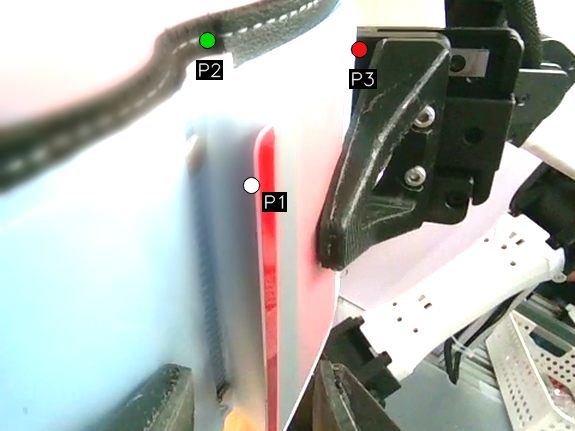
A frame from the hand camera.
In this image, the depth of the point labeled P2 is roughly 2.8 inches.
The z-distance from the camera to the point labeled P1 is 3.1 inches.
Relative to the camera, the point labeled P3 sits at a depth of 6.0 inches.
